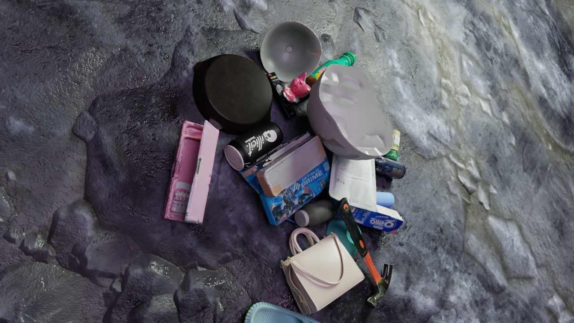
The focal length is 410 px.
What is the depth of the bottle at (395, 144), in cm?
134.6
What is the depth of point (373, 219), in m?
1.161
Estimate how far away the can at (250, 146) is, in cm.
105.6
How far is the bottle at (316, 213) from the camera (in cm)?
110.7
